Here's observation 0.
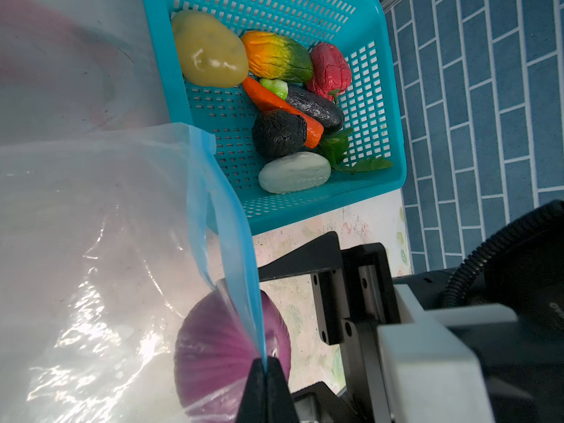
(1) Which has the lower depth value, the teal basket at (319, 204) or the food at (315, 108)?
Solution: The closer one is the teal basket.
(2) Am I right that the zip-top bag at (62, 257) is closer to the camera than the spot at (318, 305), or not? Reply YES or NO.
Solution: NO
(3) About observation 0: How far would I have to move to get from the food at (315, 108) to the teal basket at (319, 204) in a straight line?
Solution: I'd say 6.6 inches.
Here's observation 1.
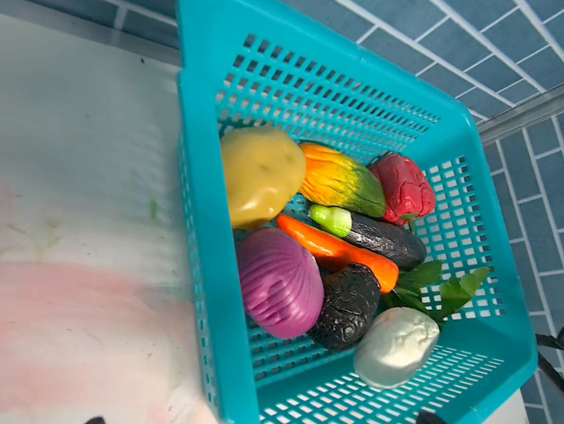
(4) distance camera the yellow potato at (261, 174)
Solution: It's about 9.2 inches away.
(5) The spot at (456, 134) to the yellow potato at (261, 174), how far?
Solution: The distance is about 10.4 inches.
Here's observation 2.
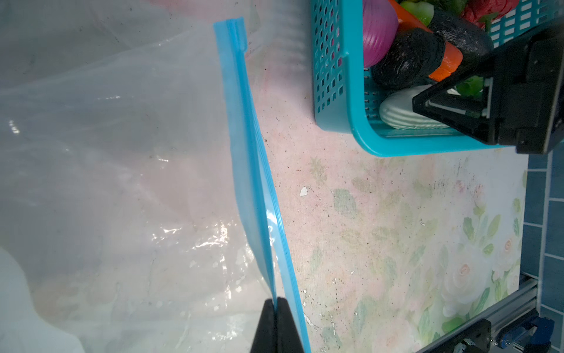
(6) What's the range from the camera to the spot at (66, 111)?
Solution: 6.4 inches from the camera.
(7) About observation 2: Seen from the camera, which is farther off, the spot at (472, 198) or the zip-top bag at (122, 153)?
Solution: The spot at (472, 198) is farther.
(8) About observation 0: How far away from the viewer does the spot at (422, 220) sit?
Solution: Close to 26.6 inches.
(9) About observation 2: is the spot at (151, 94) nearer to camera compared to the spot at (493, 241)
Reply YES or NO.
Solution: YES
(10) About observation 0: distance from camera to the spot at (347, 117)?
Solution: That's 17.1 inches.
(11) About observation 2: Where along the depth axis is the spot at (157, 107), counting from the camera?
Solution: Close to 7.2 inches.
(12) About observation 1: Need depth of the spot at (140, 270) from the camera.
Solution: Roughly 8.2 inches from the viewpoint.
